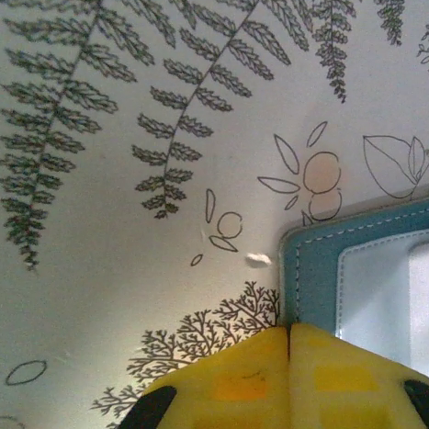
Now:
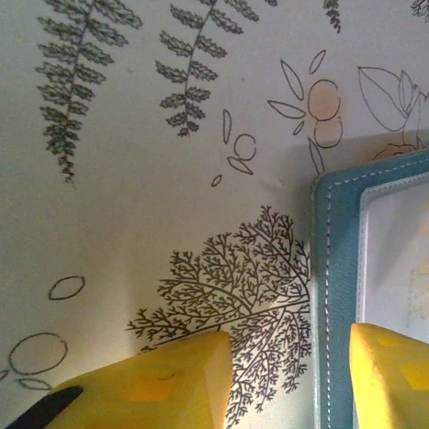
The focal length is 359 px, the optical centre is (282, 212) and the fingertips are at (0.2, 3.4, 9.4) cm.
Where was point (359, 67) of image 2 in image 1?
[364, 136]
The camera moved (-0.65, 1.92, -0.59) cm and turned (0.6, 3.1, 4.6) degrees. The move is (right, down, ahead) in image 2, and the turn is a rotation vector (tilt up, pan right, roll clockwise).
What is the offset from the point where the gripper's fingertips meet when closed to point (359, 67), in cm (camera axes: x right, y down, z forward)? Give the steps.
Same point in image 1: (364, 136)
Lens distortion: small
Without the rotation = (364, 136) rotated by (-0.6, -3.1, -4.6) degrees = (338, 135)
Parallax in y = 135 - 67 = 68 px
Pixels from centre = 135 - 212 = -77 px
Depth = (focal length · move down - pixels from centre · move ahead) / parallax = (359 · 1.92 - (-77) · (-0.59)) / 68 = (689.28 - 45.43) / 68 = 643.85 / 68 = 9.5 cm
Right of the camera = (x - centre x) · depth / focal length = (359 - 282) · 9.5 / 359 = 2.0 cm
Down from the camera = (y - centre y) · depth / focal length = (67 - 212) · 9.5 / 359 = -3.8 cm
Offset = (right, down, depth) - fingertips = (2.0, -3.8, 9.5) - (0.2, 3.4, 9.4) = (1.8, -7.2, 0.1) cm
Between the fingers? no
